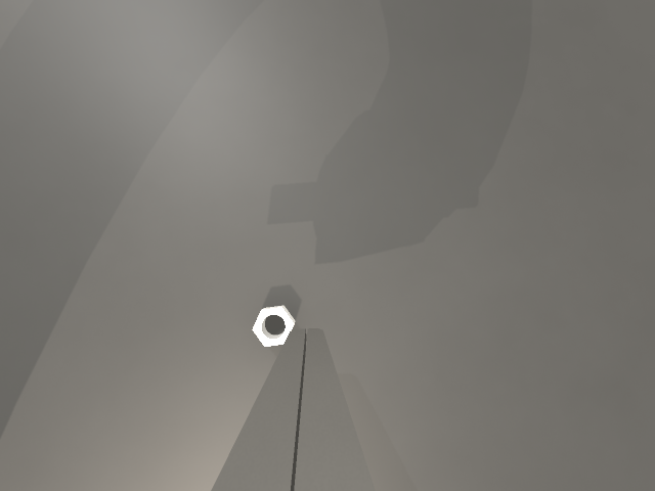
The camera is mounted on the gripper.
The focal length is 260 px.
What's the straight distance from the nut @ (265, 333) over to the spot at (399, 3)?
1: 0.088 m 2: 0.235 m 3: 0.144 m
2
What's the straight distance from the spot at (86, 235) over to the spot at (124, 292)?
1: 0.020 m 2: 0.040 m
2
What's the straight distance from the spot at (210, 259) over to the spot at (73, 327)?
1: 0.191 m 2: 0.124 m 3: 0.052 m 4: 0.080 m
4
